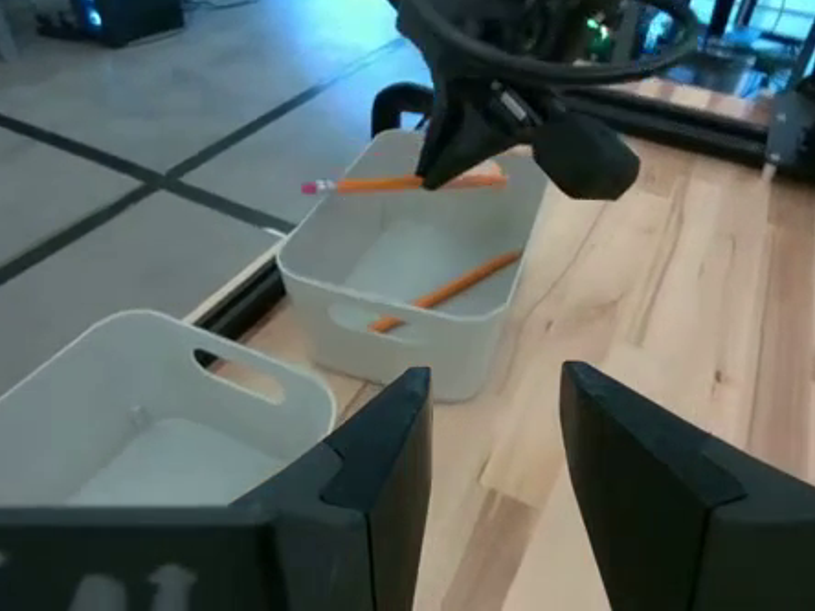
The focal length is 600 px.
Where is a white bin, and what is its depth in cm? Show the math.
Location: (379, 246)
Endpoints: (301, 224), (515, 289)
Span in pixels = sqrt((515 - 301)**2 + (289 - 224)**2) = 224 px
Physical span ~ 16.8 cm
Depth = focal length * physical span / span in pixels = 600 * 16.8 / 224 = 45.0 cm
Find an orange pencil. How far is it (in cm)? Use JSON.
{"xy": [489, 270], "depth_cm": 46.2}
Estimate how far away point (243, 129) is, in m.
2.368
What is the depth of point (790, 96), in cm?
70.5
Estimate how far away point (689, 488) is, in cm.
6.2
